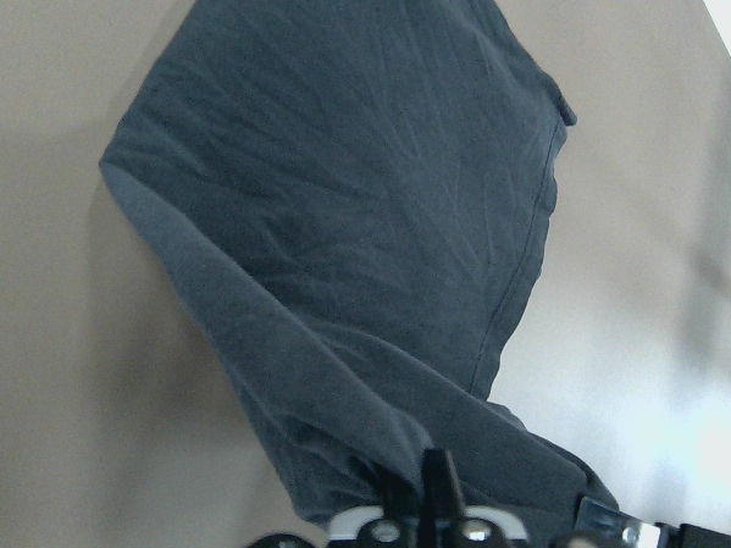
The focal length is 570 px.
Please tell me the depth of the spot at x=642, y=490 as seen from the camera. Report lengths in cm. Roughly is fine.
About 63 centimetres

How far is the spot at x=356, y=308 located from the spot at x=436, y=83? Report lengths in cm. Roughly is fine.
About 19 centimetres

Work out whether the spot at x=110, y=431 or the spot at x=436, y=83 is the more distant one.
The spot at x=436, y=83

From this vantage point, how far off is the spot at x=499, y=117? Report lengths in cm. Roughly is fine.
About 48 centimetres

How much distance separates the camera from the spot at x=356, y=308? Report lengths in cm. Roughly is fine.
About 36 centimetres

